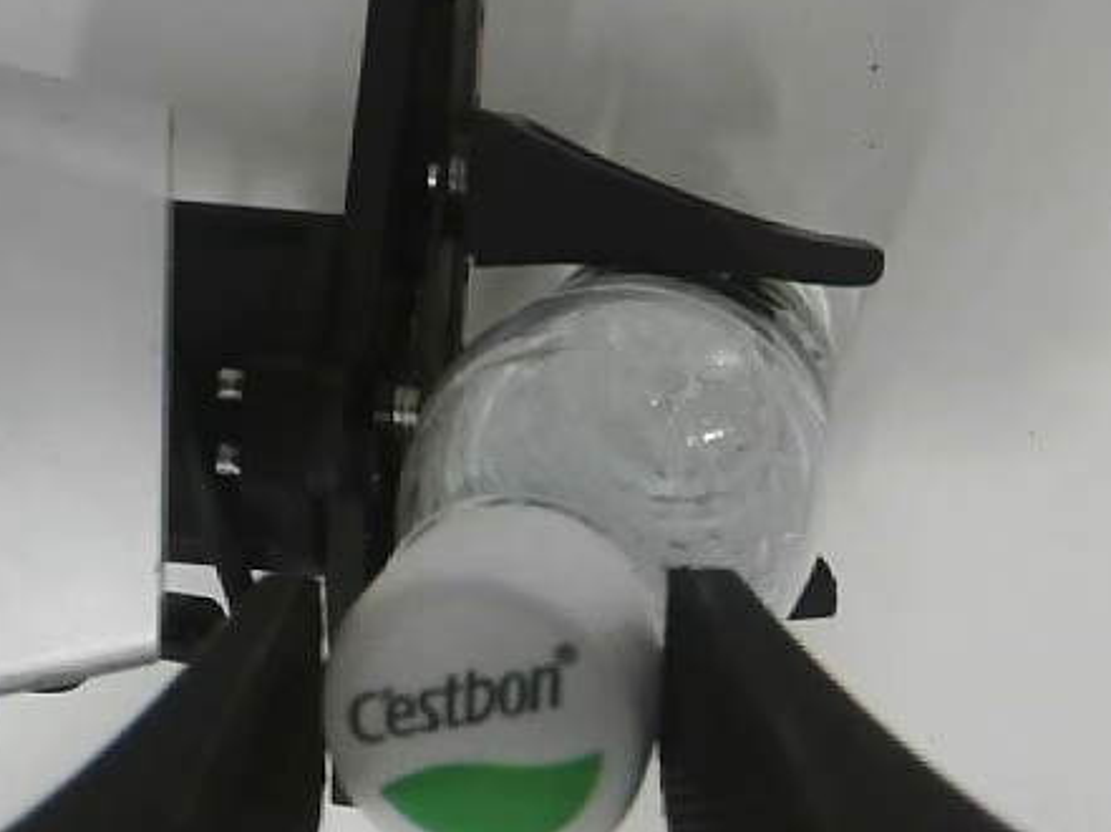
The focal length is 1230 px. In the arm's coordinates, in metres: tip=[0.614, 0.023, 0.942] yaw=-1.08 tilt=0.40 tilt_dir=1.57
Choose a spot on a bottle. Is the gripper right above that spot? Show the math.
Bottle: pixel (623, 437)
Where the gripper would land: (498, 663)
Gap right in the image ~ 0.001 m
Gap up in the image ~ 0.011 m
Image right, in the arm's axes = (cos(yaw), sin(yaw)) = (cos(-1.08), sin(-1.08)) = (0.471, -0.882)
Image up, in the arm's axes = (-sin(yaw), cos(yaw)) = (0.882, 0.471)
Move = gap right * image right + gap up * image up = 0.001 * (0.471, -0.882) + 0.011 * (0.882, 0.471) = (0.010, 0.004) m
New position = tip + move = (0.614, 0.023) + (0.010, 0.004) = (0.624, 0.027) m
Length of the move = sqrt(0.010**2 + 0.004**2) = 0.011 m
Lined up (within 0.02 m)? 0.011 < 0.02, so yes
